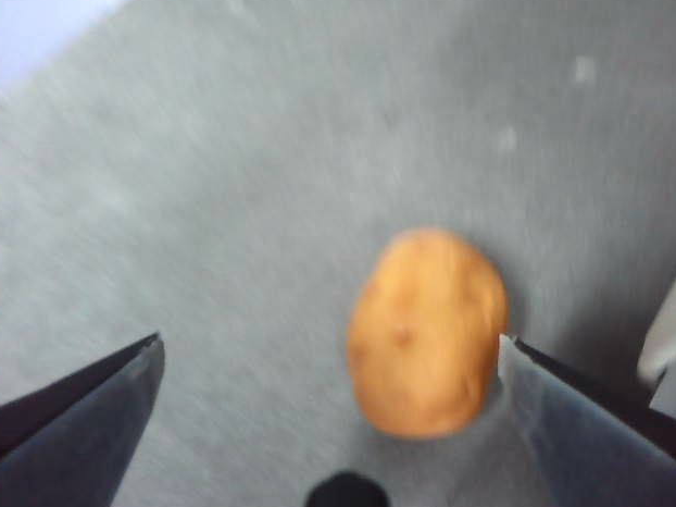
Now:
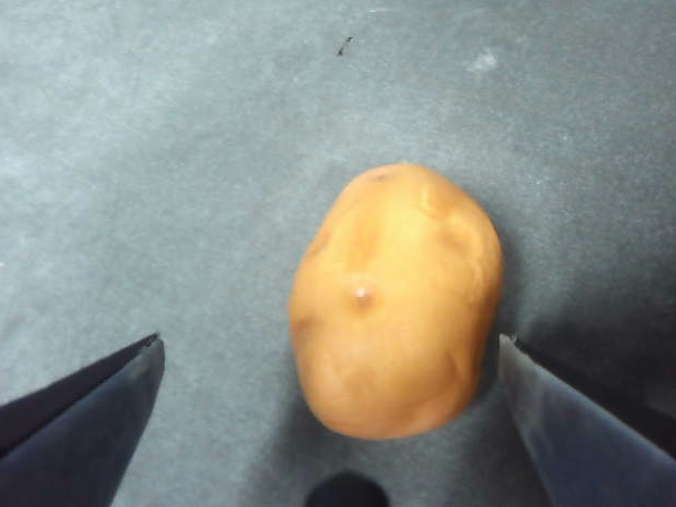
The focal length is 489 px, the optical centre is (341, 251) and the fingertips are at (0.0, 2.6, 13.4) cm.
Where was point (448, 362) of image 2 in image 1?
[463, 385]
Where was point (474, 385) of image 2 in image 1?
[481, 402]
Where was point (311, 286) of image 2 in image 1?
[366, 325]
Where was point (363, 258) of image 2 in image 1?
[405, 307]
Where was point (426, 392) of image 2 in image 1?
[446, 406]
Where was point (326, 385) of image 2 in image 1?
[374, 398]
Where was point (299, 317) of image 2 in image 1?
[356, 346]
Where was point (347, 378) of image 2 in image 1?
[390, 394]
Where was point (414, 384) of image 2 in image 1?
[438, 400]
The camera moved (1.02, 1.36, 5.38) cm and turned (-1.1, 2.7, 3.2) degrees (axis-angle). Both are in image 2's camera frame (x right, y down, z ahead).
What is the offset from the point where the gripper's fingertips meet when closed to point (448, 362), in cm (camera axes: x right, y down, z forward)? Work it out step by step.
In image 1: (463, 385)
Lens distortion: small
Without the rotation = (463, 385) rotated by (1.1, -2.7, -3.2) degrees = (445, 367)
Parallax in y = 367 - 362 = 5 px, too small to triangulate
Depth ≈ 12.4 cm
Right of the camera = (x - centre x) · depth / focal length = (448 - 341) · 12.4 / 489 = 2.7 cm
Down from the camera = (y - centre y) · depth / focal length = (362 - 251) · 12.4 / 489 = 2.8 cm
From the fingertips = (right, down, depth) - fingertips = (2.7, 2.8, 12.4) - (0.0, 2.6, 13.4) = (2.7, 0.2, -1.0) cm
Would closing now pinch that exact spot? maybe
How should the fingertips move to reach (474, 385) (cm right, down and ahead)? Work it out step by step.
In image 1: (481, 402)
Lens distortion: small
Without the rotation = (481, 402) rotated by (1.1, -2.7, -3.2) degrees = (463, 383)
Parallax in x = 463 - 474 = -11 px
Pixels from centre = 463 - 341 = 122 px
Depth = (focal length · move right - pixels from centre · move ahead) / parallax = (489 · 1.02 - 122 · 5.38) / (-11) = (498.78 - 656.36) / (-11) = -157.58 / (-11) = 14.3 cm
Right of the camera = (x - centre x) · depth / focal length = (474 - 341) · 14.3 / 489 = 3.9 cm
Down from the camera = (y - centre y) · depth / focal length = (385 - 251) · 14.3 / 489 = 3.9 cm
From the fingertips = (right, down, depth) - fingertips = (3.9, 3.9, 14.3) - (0.0, 2.6, 13.4) = (3.9, 1.3, 0.9) cm
Would closing now pinch that exact spot? maybe
